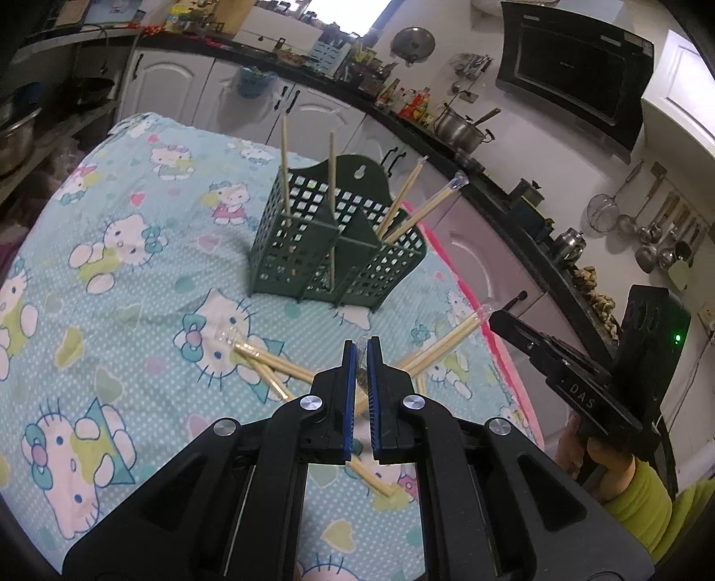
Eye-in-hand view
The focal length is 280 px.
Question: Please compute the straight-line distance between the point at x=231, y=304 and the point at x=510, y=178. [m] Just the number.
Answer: 1.381

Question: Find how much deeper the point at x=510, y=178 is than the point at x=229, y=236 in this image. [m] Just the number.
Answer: 0.833

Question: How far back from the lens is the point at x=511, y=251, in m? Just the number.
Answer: 0.613

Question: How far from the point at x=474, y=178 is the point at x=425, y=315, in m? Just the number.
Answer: 0.774

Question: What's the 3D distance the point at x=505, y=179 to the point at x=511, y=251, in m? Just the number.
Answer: 0.806

